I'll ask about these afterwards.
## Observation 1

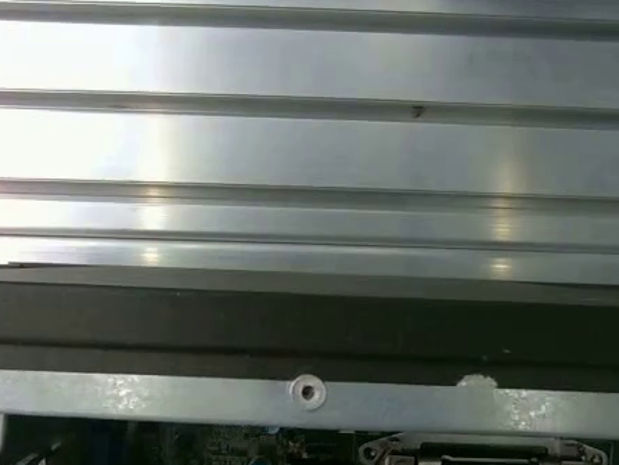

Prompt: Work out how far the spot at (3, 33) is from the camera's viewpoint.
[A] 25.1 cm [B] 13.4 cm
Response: [A] 25.1 cm

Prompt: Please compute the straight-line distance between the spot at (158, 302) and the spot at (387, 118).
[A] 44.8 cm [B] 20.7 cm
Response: [B] 20.7 cm

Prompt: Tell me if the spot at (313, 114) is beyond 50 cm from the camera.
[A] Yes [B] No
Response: [B] No

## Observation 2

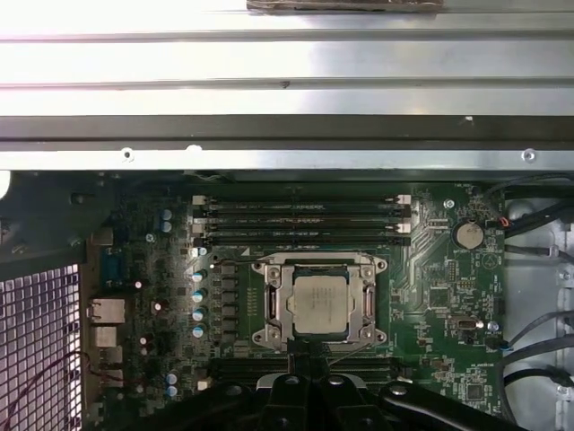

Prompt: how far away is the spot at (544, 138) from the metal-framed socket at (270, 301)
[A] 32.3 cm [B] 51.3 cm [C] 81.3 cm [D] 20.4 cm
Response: [D] 20.4 cm

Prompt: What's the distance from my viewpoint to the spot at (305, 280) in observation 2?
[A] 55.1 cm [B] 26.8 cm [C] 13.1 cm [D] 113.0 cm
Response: [B] 26.8 cm

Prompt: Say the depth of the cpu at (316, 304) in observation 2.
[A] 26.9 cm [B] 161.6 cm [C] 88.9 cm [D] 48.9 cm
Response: [A] 26.9 cm

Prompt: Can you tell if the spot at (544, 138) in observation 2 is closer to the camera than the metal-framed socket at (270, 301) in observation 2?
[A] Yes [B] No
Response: [A] Yes

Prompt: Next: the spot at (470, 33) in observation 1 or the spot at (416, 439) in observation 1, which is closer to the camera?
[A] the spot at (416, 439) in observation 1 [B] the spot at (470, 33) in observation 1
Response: [A] the spot at (416, 439) in observation 1

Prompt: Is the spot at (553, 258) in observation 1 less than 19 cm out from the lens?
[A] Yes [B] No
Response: [B] No

